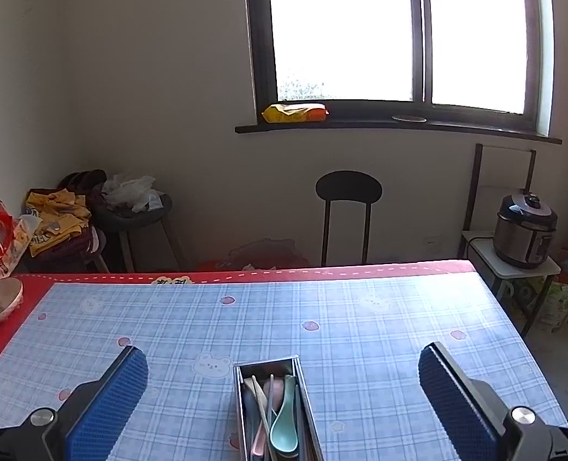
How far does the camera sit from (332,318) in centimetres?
60.0

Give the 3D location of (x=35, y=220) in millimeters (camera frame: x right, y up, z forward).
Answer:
(-864, 50, 940)

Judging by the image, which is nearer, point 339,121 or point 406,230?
point 339,121

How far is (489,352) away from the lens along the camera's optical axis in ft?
1.566

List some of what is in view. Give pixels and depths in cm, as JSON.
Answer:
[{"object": "teal plastic spoon", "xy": [286, 425], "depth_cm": 38.4}, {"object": "dark pressure cooker", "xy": [525, 228], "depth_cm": 107.6}, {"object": "red-bordered table", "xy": [31, 291], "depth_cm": 70.8}, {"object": "blue plaid tablecloth", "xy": [184, 324], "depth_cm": 60.6}, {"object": "pink spoon", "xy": [273, 392], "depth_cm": 43.7}, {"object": "black round-backed chair", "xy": [349, 187], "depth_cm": 121.6}]

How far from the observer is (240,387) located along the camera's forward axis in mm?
437

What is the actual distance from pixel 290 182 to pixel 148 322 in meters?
0.919

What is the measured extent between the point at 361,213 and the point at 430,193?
0.341m

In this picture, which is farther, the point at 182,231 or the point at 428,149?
the point at 182,231

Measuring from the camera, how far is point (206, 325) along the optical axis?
60.0 cm

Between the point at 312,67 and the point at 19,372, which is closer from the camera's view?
the point at 19,372

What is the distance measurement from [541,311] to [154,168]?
79.98 inches

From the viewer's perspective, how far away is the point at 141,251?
1493 mm

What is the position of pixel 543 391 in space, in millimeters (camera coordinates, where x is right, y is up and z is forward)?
(423, -252, 374)

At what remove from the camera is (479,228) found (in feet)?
4.838

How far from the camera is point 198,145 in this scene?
1332 mm

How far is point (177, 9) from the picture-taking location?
3.555 feet

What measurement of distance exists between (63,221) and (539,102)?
218.7 cm
